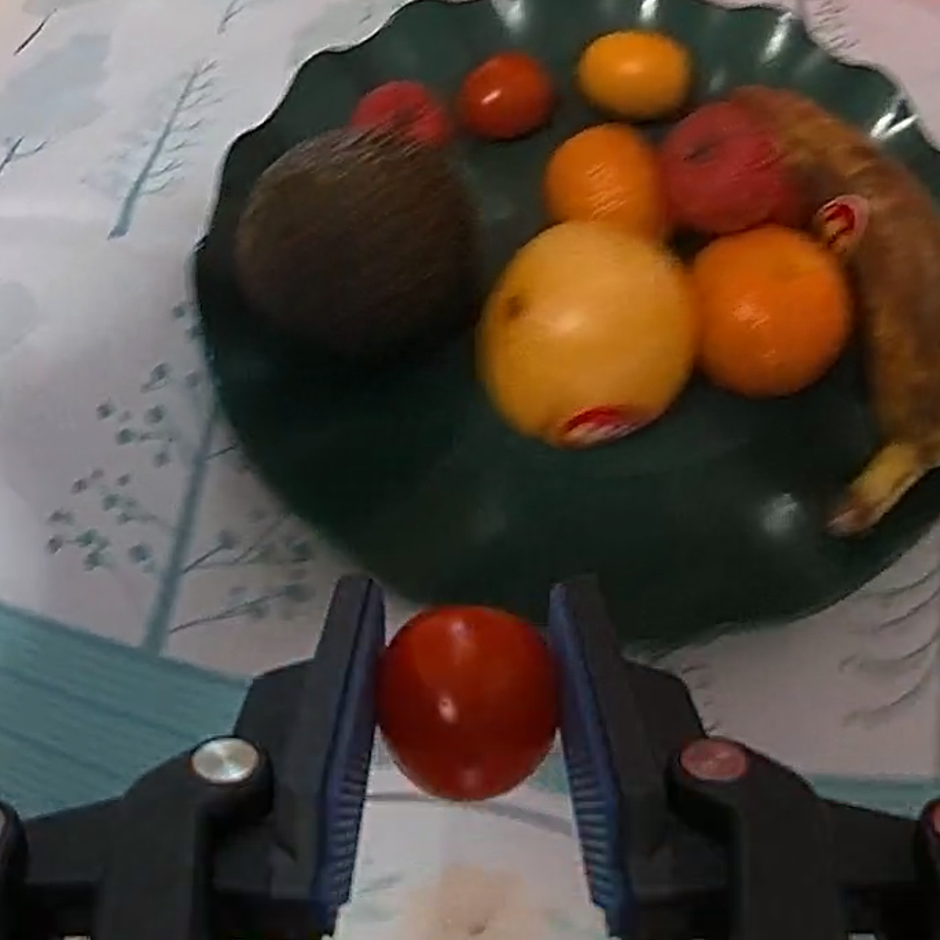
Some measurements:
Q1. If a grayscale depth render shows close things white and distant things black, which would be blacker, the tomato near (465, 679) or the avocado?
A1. the avocado

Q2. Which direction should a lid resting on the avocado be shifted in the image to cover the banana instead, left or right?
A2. right

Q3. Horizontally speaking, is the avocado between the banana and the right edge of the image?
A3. no

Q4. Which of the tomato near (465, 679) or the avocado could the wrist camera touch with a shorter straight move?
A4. the tomato

